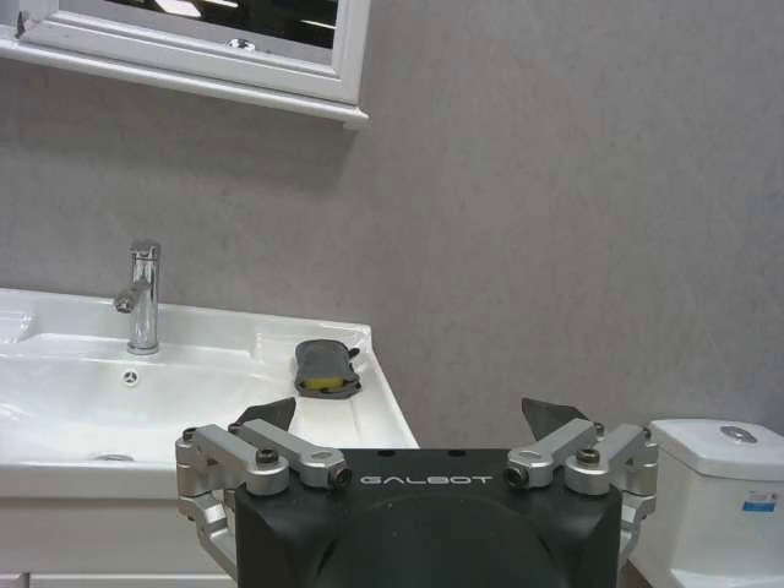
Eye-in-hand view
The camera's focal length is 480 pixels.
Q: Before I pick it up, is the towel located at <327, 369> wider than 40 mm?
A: Yes
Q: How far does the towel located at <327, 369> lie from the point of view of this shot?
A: 766 mm
